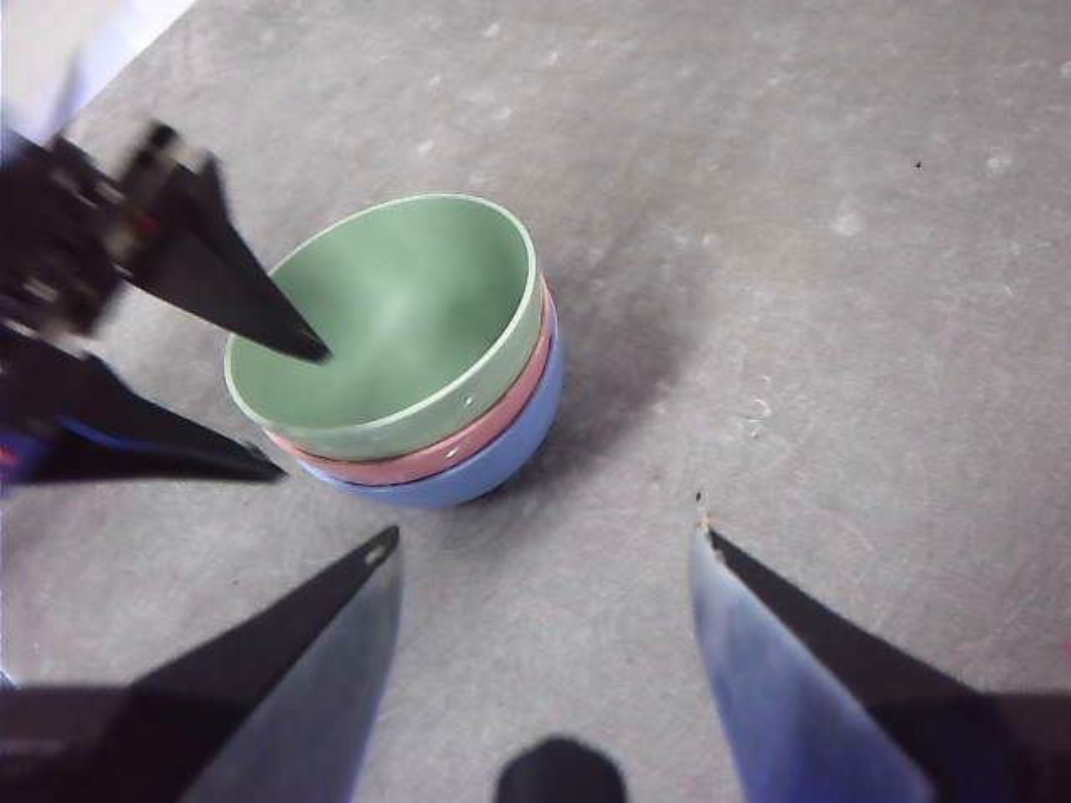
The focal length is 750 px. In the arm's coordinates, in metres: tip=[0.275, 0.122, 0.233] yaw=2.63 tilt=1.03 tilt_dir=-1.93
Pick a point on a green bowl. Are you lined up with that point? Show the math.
Green bowl: at (419, 288)
Where the gripper would land if it went straight down: (673, 783)
Gap right in the image ~ -0.112 m
Gap up in the image ~ 0.241 m
Image right, in the arm's axes = (cos(yaw), sin(yaw)) = (cos(2.63), sin(2.63)) = (-0.872, 0.490)
Image up, in the arm's axes = (-sin(yaw), cos(yaw)) = (-0.490, -0.872)
Move = gap right * image right + gap up * image up = -0.112 * (-0.872, 0.490) + 0.241 * (-0.490, -0.872) = (-0.020, -0.265) m
New position = tip + move = (0.275, 0.122) + (-0.020, -0.265) = (0.255, -0.143) m
Length of the move = sqrt((-0.020)**2 + (-0.265)**2) = 0.266 m
Lined up (within 0.02 m)? 0.266 >= 0.02, so no
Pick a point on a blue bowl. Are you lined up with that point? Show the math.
Blue bowl: at (477, 475)
Where the gripper would land if it went straight down: (673, 783)
Gap right in the image ~ -0.073 m
Gap up in the image ~ 0.120 m
Image right, in the arm's axes = (cos(yaw), sin(yaw)) = (cos(2.63), sin(2.63)) = (-0.872, 0.490)
Image up, in the arm's axes = (-sin(yaw), cos(yaw)) = (-0.490, -0.872)
Move = gap right * image right + gap up * image up = -0.073 * (-0.872, 0.490) + 0.120 * (-0.490, -0.872) = (0.005, -0.140) m
New position = tip + move = (0.275, 0.122) + (0.005, -0.140) = (0.280, -0.018) m
Length of the move = sqrt(0.005**2 + (-0.140)**2) = 0.140 m
Lined up (within 0.02 m)? 0.140 >= 0.02, so no
